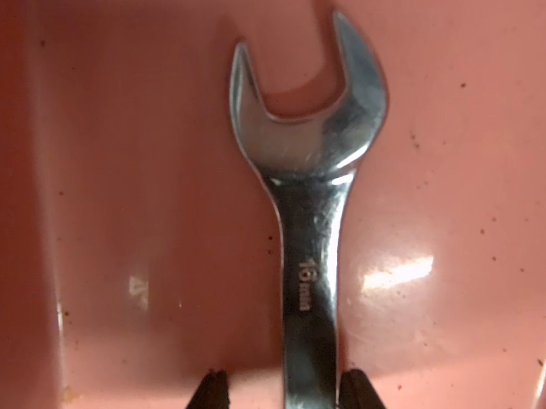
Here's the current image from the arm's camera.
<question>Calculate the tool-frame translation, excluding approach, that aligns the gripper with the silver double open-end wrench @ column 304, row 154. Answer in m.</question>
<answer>right 0.004 m / up 0.056 m</answer>
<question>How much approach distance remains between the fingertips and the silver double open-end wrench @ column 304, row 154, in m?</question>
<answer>0.012 m</answer>
